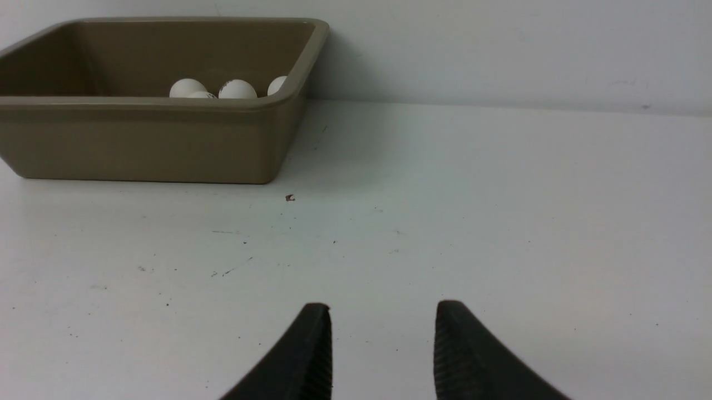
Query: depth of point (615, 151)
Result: 47.1 cm
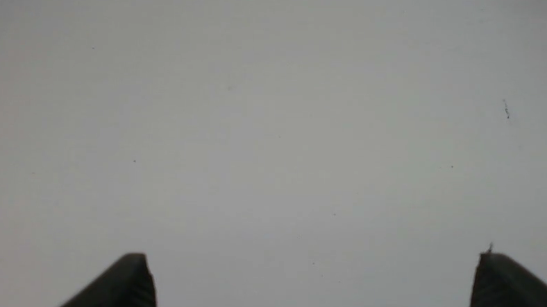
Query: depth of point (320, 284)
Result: 27.2 cm
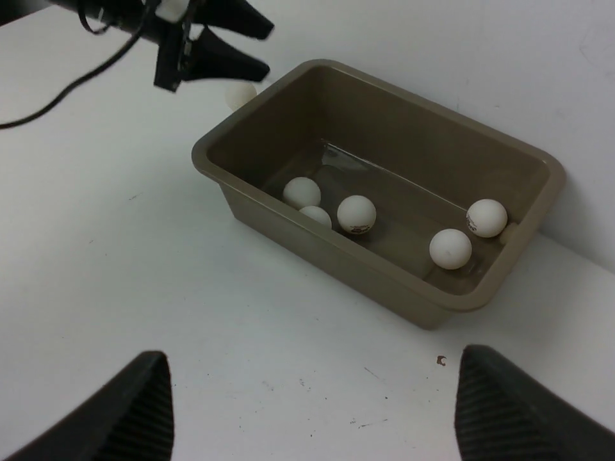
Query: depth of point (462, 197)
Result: 64.2 cm
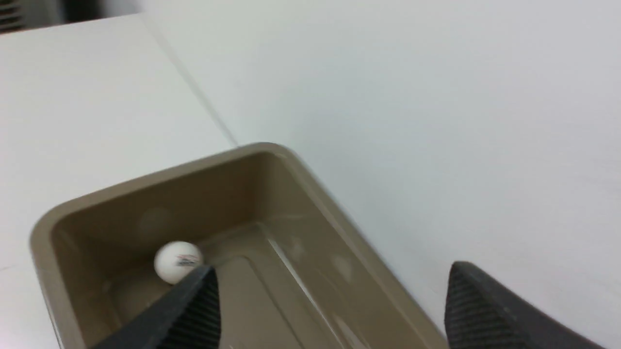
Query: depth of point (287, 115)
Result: 41.5 cm
